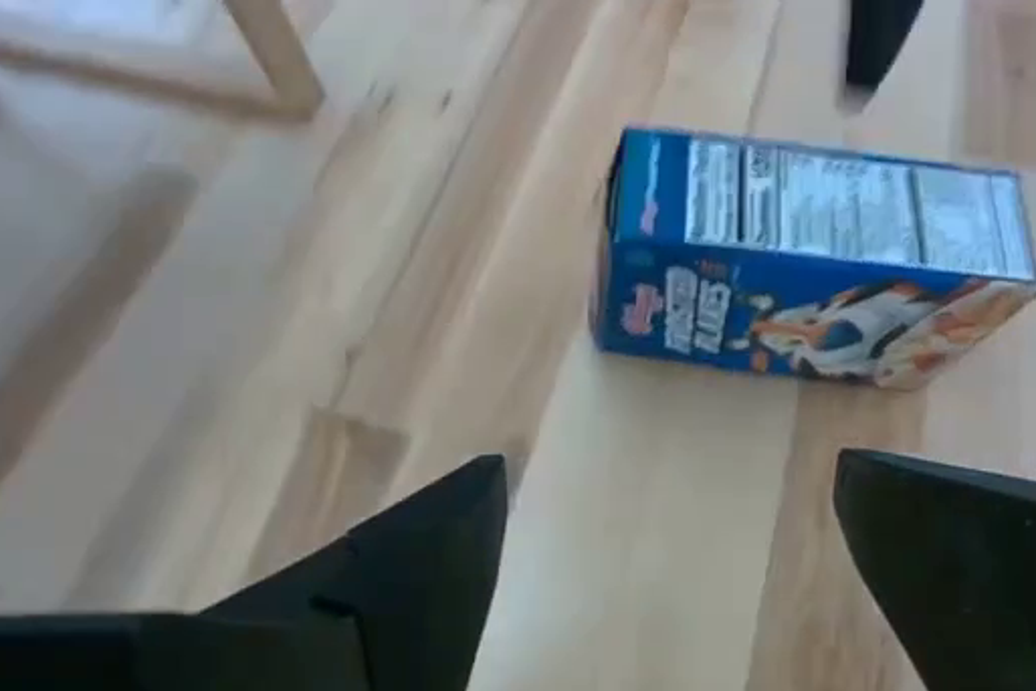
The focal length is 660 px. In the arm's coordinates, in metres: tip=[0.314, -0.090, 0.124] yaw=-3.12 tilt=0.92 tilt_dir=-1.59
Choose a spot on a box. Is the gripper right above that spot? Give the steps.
Box: pixel (816, 263)
Spot straight below the gripper: (623, 631)
Gap right in the picture ≈ 0.050 m
Gap up in the picture ≈ 0.080 m
Picture right, in the arm's axes = (cos(yaw), sin(yaw)) = (cos(-3.12), sin(-3.12)) = (-1.000, -0.022)
Picture up, in the arm's axes = (-sin(yaw), cos(yaw)) = (0.022, -1.000)
Move = gap right × picture right + gap up × picture up = 0.050 × (-1.000, -0.022) + 0.080 × (0.022, -1.000) = (-0.048, -0.081) m
Target = tip + move = (0.314, -0.090) + (-0.048, -0.081) = (0.266, -0.171) m
Length of the move = √((-0.048)² + (-0.081)²) = 0.094 m
Lined up (within 0.02 m)? 0.094 ≥ 0.02, so no
